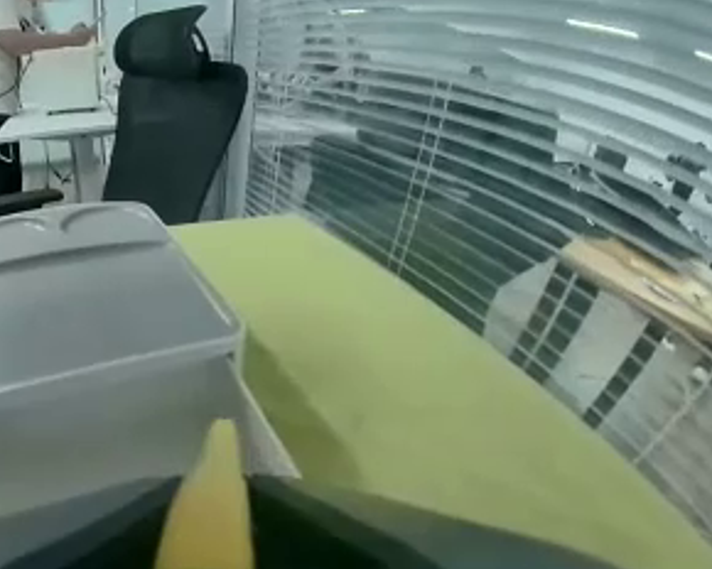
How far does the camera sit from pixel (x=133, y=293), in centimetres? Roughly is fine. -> About 21 centimetres.
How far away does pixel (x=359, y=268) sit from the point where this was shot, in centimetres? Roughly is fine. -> Pixel (x=359, y=268) sits about 51 centimetres away.
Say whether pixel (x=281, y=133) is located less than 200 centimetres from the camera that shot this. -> yes
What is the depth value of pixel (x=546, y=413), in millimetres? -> Depth: 347 millimetres.
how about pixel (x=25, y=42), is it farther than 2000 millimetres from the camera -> no
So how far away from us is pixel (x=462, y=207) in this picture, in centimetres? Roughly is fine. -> Roughly 46 centimetres.
